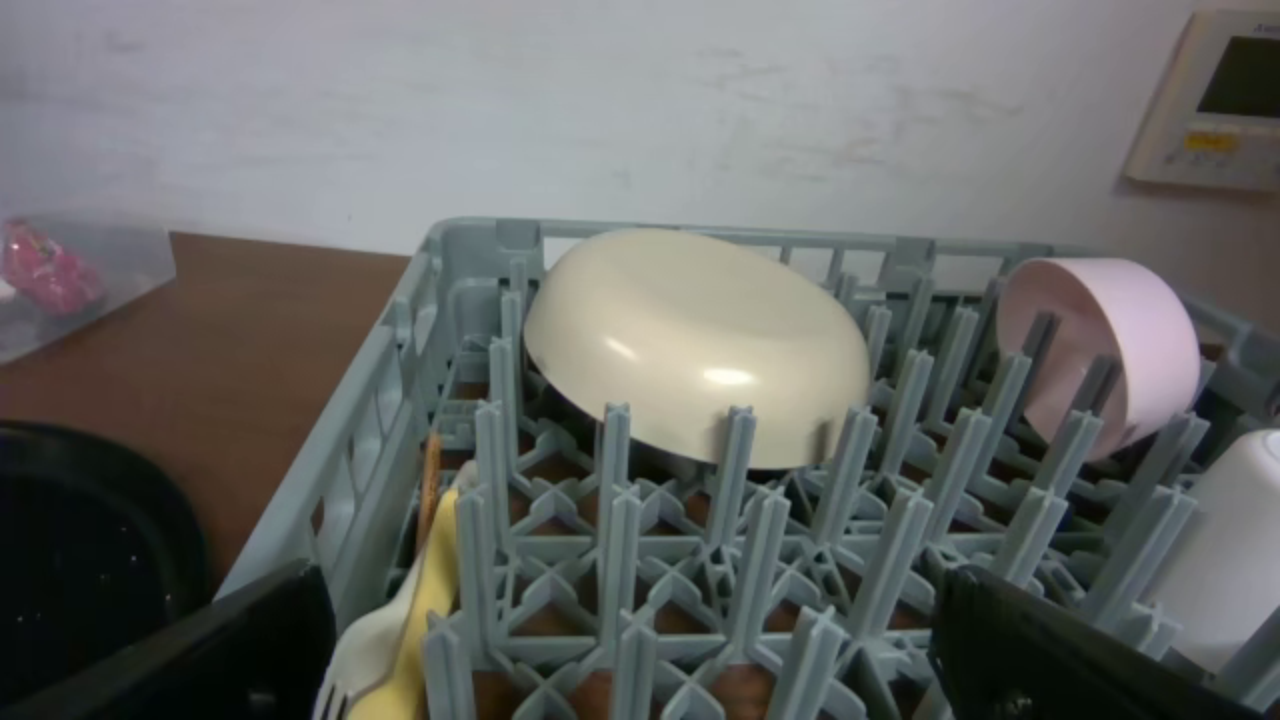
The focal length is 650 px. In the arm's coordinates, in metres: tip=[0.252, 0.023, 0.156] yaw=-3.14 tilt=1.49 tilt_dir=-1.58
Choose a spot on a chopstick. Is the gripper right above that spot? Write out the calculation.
Chopstick: at (427, 471)
Where the gripper would land: below the image
Error right in the image ≈ -0.098 m
Error up in the image ≈ 0.193 m
Image right, in the arm's axes = (cos(yaw), sin(yaw)) = (cos(-3.14), sin(-3.14)) = (-1.000, -0.002)
Image up, in the arm's axes = (-sin(yaw), cos(yaw)) = (0.002, -1.000)
Move = error right × image right + error up × image up = -0.098 × (-1.000, -0.002) + 0.193 × (0.002, -1.000) = (0.098, -0.193) m
Target = tip + move = (0.252, 0.023) + (0.098, -0.193) = (0.350, -0.170) m
Length of the move = √(0.098² + (-0.193)²) = 0.216 m
Lined up (within 0.02 m)? 0.216 ≥ 0.02, so no
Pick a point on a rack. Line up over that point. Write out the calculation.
Rack: at (461, 281)
Where the gripper would land: below the image
Error right in the image ≈ -0.114 m
Error up in the image ≈ 0.347 m
Image right, in the arm's axes = (cos(yaw), sin(yaw)) = (cos(-3.14), sin(-3.14)) = (-1.000, -0.002)
Image up, in the arm's axes = (-sin(yaw), cos(yaw)) = (0.002, -1.000)
Move = error right × image right + error up × image up = -0.114 × (-1.000, -0.002) + 0.347 × (0.002, -1.000) = (0.115, -0.347) m
Target = tip + move = (0.252, 0.023) + (0.115, -0.347) = (0.367, -0.324) m
Length of the move = √(0.115² + (-0.347)²) = 0.366 m
Lined up already (within 0.02 m)? 0.366 ≥ 0.02, so no
